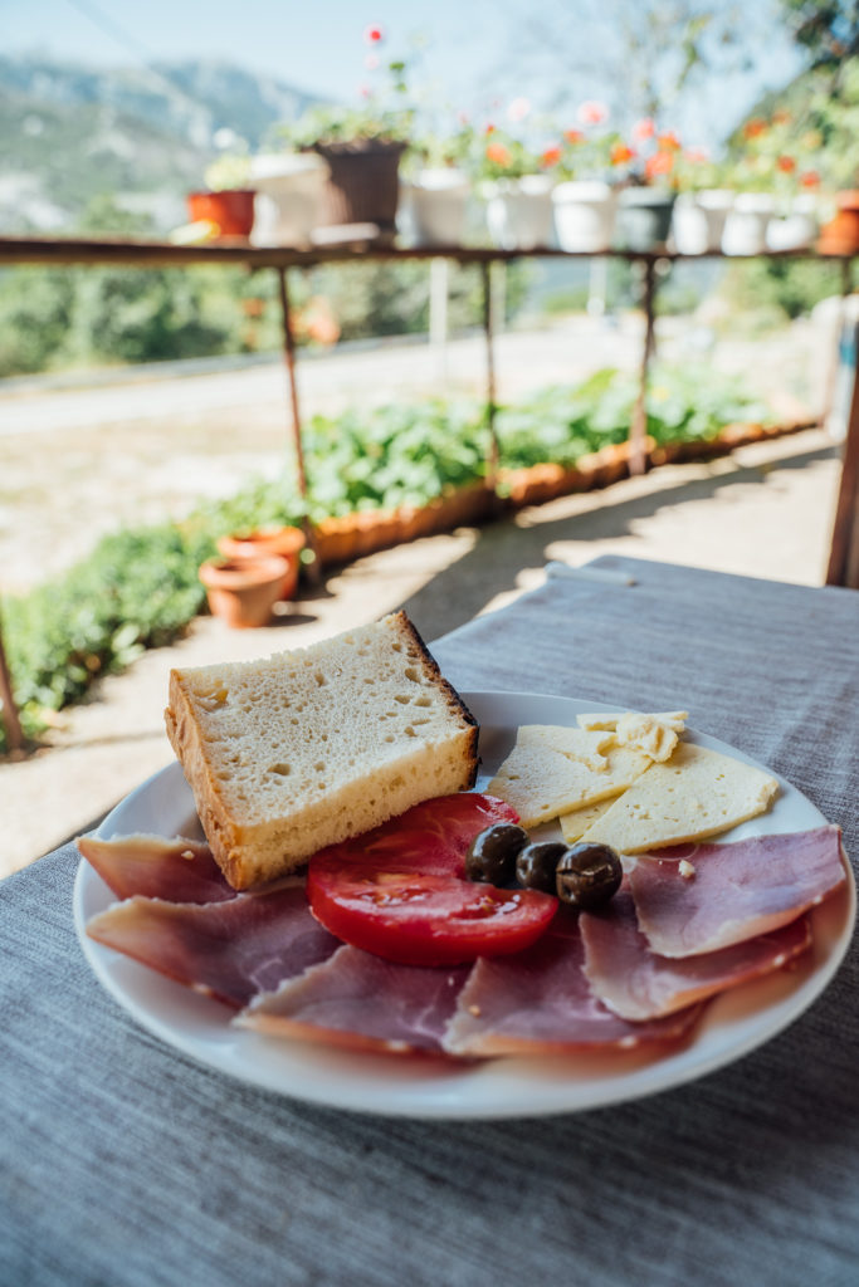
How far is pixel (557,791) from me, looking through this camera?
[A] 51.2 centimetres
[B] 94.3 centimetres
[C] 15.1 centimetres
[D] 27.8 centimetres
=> A
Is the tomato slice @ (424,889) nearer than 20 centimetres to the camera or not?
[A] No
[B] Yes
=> A
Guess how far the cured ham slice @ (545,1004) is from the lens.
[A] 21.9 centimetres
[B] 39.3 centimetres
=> B
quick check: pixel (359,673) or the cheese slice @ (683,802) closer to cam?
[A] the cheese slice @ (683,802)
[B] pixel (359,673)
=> A
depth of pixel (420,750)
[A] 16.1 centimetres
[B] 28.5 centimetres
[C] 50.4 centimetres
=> C
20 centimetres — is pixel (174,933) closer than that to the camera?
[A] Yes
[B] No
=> B
